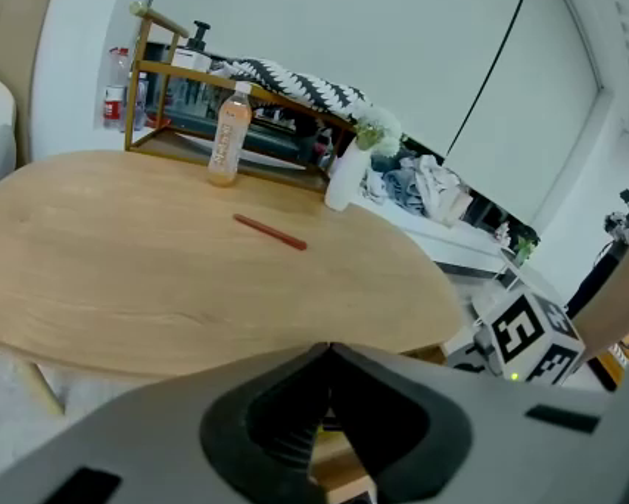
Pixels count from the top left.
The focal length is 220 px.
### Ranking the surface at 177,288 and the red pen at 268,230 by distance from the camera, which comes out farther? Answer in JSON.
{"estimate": "red pen at 268,230"}

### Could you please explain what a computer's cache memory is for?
Cache memory keeps frequently used data close to the processor so that it can be accessed more quickly.

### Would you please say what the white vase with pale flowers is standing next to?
The white vase is standing next to the wooden-framed shelf at the back of the table.

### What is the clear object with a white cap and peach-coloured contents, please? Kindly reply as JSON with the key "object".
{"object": "bottle"}

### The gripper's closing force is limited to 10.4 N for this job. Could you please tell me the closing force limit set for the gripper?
10.4 N

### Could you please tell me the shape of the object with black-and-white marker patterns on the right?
It is shaped like a cube.

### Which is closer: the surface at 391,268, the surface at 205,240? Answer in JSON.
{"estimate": "surface at 205,240"}

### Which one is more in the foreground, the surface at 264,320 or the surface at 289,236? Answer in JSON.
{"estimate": "surface at 264,320"}

